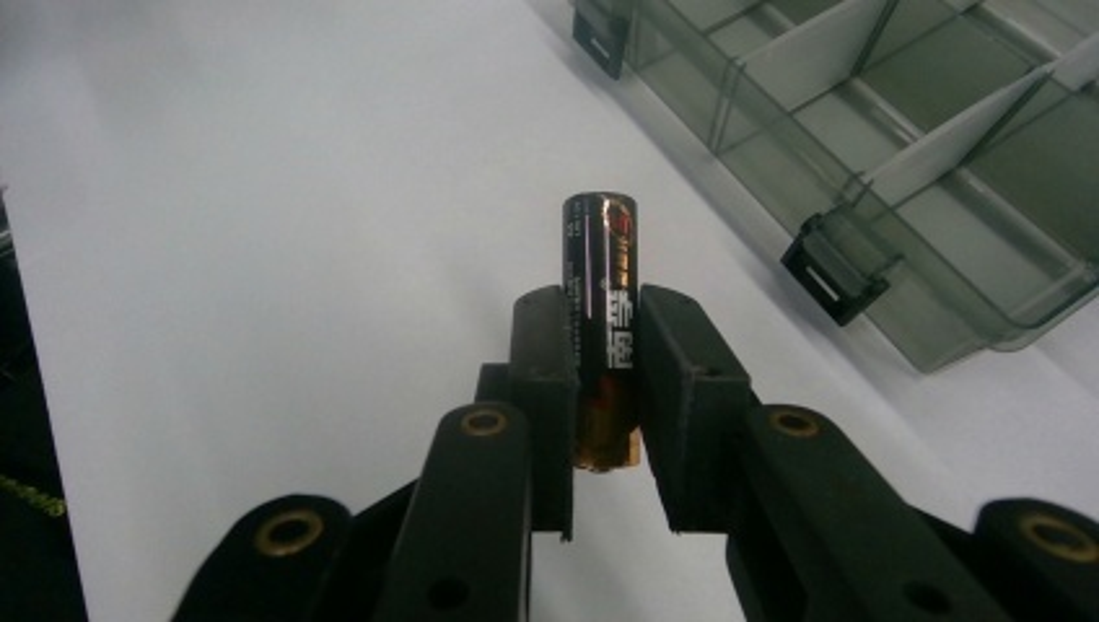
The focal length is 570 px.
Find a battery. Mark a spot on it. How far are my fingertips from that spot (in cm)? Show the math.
Where the fingertips would meet: at (593, 343), depth ≈ 11.2 cm
Battery: at (600, 213), depth ≈ 9.7 cm
Forward = object depth - fingertip depth = 9.7 - 11.2 = -1.5 cm
Right of the fingertips ≈ 0.0 cm
Down from the fingertips ≈ -2.3 cm
Total distance = √(forward² + right² + down²) = √((-1.5)² + 0.0² + (-2.3)²) = 2.7 cm
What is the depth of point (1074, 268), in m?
0.17
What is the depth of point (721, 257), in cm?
18.1
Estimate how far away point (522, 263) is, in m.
0.19
